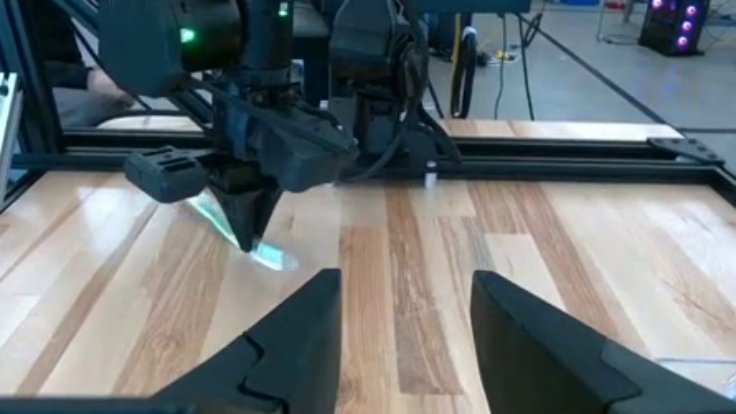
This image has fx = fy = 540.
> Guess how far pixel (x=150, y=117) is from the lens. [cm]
Around 68 cm.
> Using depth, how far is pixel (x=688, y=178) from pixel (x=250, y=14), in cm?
Just about 51 cm.
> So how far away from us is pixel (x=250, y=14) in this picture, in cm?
The camera is 34 cm from pixel (x=250, y=14).
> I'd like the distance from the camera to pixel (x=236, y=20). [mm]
325 mm from the camera.
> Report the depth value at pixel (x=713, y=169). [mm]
That's 590 mm.
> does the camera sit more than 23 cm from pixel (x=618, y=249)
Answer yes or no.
yes
